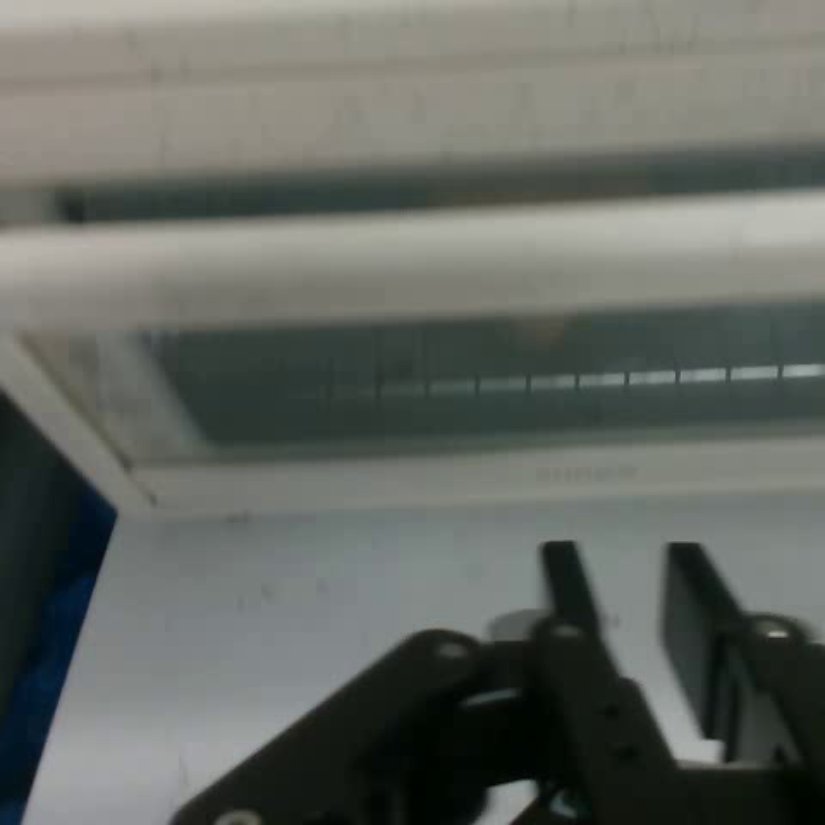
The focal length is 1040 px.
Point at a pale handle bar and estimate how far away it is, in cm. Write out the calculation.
Location: (471, 265)
Opposite edges: (452, 211), (458, 316)
Size in the image = sqrt((458 - 452)^2 + (316 - 211)^2) = 105 px
Real size: about 2.4 cm
Distance = focal length * real size / size in the image = 1040 * 2.4 / 105 = 23.8 cm
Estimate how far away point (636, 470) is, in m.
0.505
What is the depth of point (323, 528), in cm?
51.3
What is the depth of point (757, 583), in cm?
49.2
